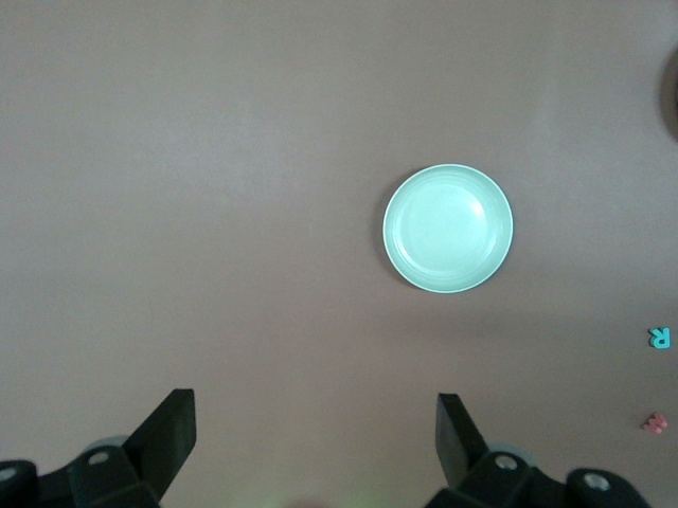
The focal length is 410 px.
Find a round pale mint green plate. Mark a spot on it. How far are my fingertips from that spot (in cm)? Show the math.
Where the fingertips would meet: pixel (316, 413), depth ~ 16.4 cm
Round pale mint green plate: pixel (448, 219), depth ~ 65.3 cm
Forward = object depth - fingertip depth = 65.3 - 16.4 = 48.9 cm
Right of the fingertips ~ 17.9 cm
Down from the fingertips ~ -12.4 cm
Total distance = sqrt(forward**2 + right**2 + down**2) = sqrt(48.9**2 + 17.9**2 + (-12.4)**2) = 53.5 cm
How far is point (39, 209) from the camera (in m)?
0.670
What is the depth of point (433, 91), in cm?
63.1
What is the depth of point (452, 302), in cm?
67.5
